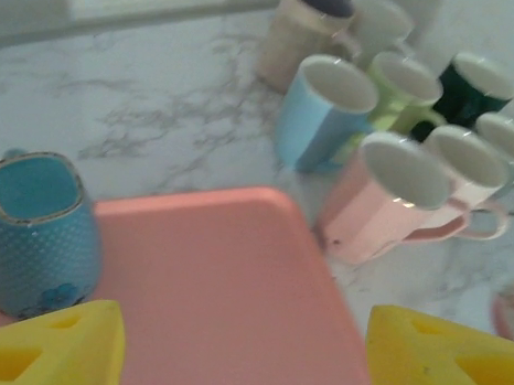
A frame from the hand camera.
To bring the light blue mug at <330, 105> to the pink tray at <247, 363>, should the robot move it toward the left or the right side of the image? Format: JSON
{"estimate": "left"}
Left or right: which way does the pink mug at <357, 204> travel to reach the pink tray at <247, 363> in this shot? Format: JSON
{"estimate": "left"}
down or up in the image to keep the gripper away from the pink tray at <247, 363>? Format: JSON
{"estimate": "up"}
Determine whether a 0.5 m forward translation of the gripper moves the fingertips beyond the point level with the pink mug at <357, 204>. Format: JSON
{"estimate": true}
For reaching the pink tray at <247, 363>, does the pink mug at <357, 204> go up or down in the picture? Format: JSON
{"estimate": "down"}
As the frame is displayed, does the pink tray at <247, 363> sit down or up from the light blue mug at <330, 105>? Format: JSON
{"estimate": "down"}
